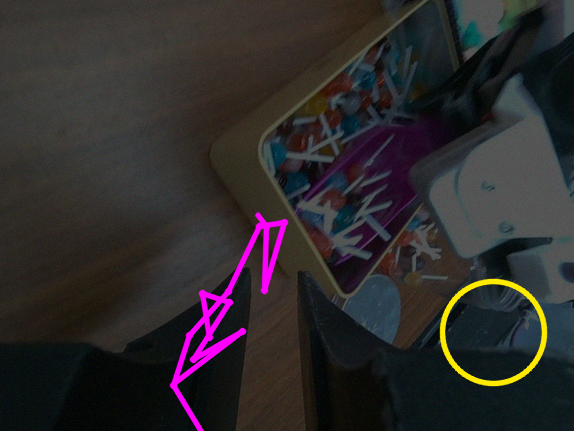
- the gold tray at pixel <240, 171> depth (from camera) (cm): 17.9
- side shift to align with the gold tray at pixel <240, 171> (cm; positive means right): -1.8
